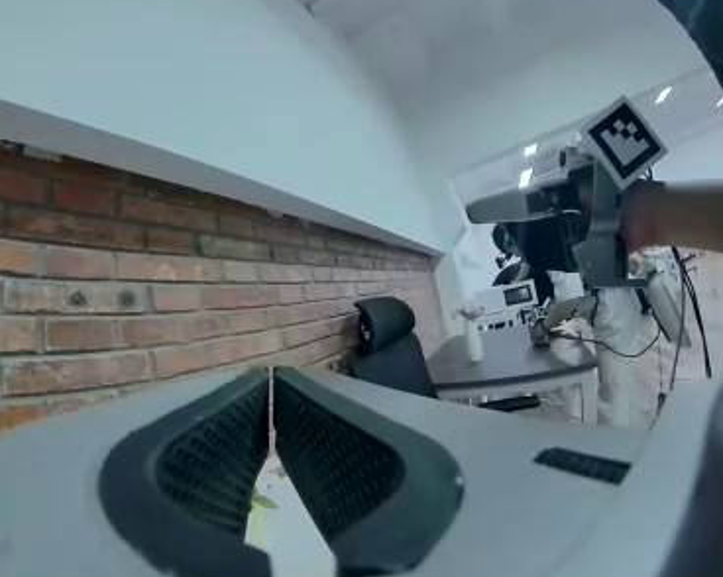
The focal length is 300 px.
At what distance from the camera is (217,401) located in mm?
82

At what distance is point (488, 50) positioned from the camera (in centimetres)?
246.6

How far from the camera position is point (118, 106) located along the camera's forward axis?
11.42 inches

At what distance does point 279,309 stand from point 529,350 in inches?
51.22

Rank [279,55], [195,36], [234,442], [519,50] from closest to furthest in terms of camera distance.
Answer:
[234,442] < [195,36] < [279,55] < [519,50]

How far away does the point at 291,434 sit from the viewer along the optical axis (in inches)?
4.03

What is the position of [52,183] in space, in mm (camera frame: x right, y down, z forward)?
(-489, -151, 285)

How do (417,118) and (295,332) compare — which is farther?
(417,118)

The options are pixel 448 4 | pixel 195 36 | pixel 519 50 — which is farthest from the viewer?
pixel 519 50

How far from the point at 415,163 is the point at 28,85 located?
9.416 feet

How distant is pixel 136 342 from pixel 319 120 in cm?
93.7

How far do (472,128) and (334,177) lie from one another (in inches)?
92.61

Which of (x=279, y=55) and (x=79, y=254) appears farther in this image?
(x=279, y=55)

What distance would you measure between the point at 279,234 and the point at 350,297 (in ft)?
1.411

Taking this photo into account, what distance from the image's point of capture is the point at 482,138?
2.617 metres

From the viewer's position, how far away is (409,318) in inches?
48.79

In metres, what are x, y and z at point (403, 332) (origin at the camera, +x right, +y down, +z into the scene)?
(0.163, 0.170, 1.199)

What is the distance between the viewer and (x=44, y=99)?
18.3 cm

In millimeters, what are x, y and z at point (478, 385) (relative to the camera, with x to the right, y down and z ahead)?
(490, 405, 1274)

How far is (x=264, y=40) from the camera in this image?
75.3 centimetres

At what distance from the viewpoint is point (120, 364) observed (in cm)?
38.4

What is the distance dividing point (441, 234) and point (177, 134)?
8.360 ft
